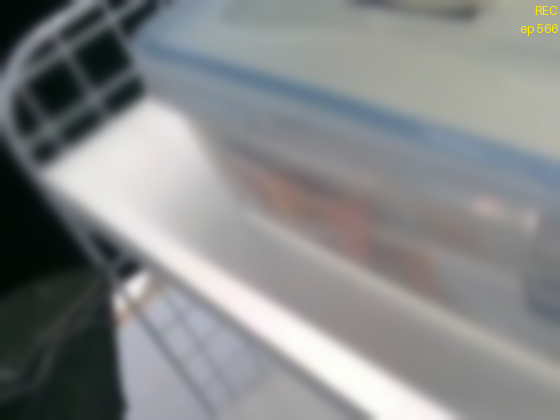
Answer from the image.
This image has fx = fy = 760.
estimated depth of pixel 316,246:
231 mm.
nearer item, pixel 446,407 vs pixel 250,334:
Pixel 446,407.
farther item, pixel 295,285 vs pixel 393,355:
Pixel 295,285.
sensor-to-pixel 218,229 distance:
267 mm.
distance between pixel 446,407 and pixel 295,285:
68 mm.
